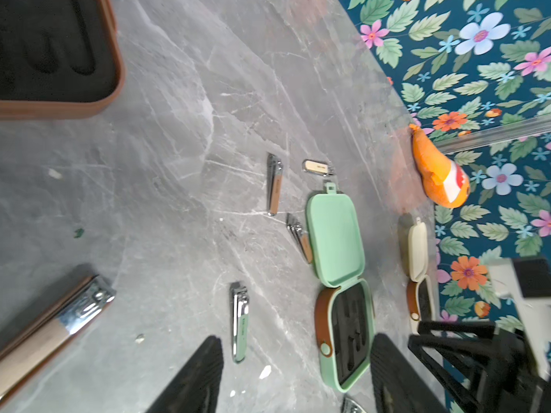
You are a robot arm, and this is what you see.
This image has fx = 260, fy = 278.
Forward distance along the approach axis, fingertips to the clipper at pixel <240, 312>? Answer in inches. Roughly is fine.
4 inches
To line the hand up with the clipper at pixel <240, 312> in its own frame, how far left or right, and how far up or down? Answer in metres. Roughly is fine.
0.05 metres left and 0.09 metres down
